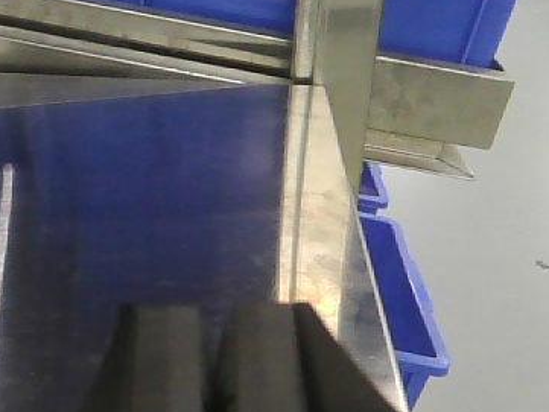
> Can you tell how far the table near (333, 269) is from the camera? (Unit: inches)
14.1 inches
> I'd like to know how much farther point (218, 67) is than point (133, 291) from where the camera is. (Unit: inches)
10.9 inches
> Which of these is closer to the viewer: point (49, 342) or point (504, 291)?
point (49, 342)
> farther from camera: point (128, 6) than point (466, 368)?
nope
> What's the length of the vector from the table near (333, 269) to point (175, 63)? (Unit: inches)
12.1 inches
> From the camera, how far is point (175, 63)? (Unit: inches)
23.8 inches
